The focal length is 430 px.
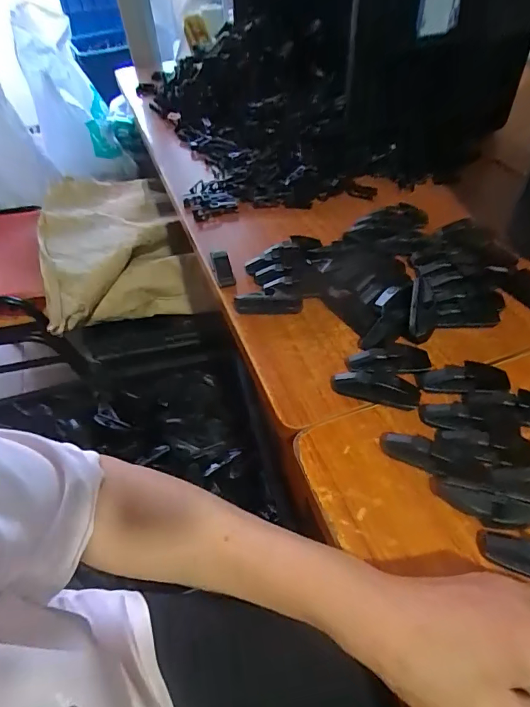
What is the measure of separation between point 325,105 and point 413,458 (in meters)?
0.60

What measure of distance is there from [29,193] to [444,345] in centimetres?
100.2

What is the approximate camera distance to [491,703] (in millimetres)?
205

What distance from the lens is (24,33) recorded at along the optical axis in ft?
3.37

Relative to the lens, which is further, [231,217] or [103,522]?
[231,217]

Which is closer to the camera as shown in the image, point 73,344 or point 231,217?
point 231,217

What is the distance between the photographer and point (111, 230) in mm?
909

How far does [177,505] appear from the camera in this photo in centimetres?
30.1

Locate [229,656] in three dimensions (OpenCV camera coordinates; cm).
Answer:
(-3.2, 27.0, 38.7)

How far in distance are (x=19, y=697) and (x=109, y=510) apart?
0.12 meters

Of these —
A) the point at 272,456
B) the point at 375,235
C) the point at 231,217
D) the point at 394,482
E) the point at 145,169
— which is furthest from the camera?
the point at 145,169

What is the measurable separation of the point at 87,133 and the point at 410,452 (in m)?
1.37

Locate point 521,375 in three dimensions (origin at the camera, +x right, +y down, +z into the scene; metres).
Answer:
(0.236, 0.021, 0.398)

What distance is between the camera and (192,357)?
82.2 centimetres

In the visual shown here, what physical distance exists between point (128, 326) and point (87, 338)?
0.08 meters

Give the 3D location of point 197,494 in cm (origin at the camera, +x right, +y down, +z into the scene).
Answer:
(-4.8, 10.2, 31.2)

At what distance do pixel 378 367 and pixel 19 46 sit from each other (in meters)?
1.25

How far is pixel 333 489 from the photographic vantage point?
33.1cm

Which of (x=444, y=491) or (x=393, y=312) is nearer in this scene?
(x=444, y=491)

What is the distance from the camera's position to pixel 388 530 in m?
0.31

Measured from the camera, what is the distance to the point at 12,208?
1033 millimetres

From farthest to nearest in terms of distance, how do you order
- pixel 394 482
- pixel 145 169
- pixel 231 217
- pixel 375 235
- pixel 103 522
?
pixel 145 169
pixel 231 217
pixel 375 235
pixel 394 482
pixel 103 522

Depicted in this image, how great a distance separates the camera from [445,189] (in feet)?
2.22
